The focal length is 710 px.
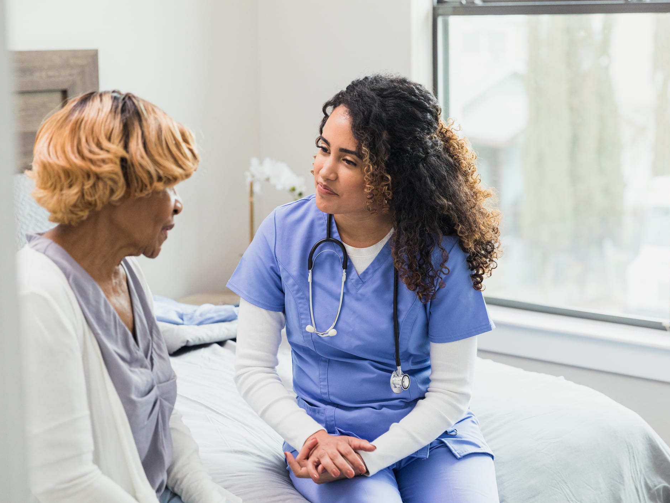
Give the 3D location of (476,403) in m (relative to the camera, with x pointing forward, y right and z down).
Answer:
(1.67, 0.33, 0.36)

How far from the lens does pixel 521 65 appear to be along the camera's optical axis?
2693mm

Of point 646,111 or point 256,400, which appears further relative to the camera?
point 646,111

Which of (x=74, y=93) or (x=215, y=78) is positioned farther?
(x=215, y=78)

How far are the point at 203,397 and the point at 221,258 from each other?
4.74 feet

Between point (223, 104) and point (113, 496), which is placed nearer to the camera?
point (113, 496)

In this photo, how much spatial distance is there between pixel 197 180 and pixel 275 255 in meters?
1.63

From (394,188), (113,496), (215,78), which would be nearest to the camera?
(113,496)

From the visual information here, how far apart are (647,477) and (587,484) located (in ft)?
0.62

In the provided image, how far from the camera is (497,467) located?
1472mm

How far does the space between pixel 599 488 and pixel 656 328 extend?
115cm

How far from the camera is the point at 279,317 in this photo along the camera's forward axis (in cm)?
144

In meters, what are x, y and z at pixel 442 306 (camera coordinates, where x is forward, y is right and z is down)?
(1.35, 0.20, 0.10)

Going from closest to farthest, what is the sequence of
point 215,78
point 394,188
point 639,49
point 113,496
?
point 113,496
point 394,188
point 639,49
point 215,78

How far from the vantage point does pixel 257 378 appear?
139cm

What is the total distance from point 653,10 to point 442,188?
1.47m

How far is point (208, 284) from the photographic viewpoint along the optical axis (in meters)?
3.10

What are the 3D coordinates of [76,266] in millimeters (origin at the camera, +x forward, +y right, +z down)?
(787, -283, 17)

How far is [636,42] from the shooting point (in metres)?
2.41

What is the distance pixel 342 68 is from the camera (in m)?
2.91

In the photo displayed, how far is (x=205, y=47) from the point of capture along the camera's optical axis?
2.95 metres

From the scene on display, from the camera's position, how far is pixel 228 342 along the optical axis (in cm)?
219

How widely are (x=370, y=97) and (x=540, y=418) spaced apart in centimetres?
81
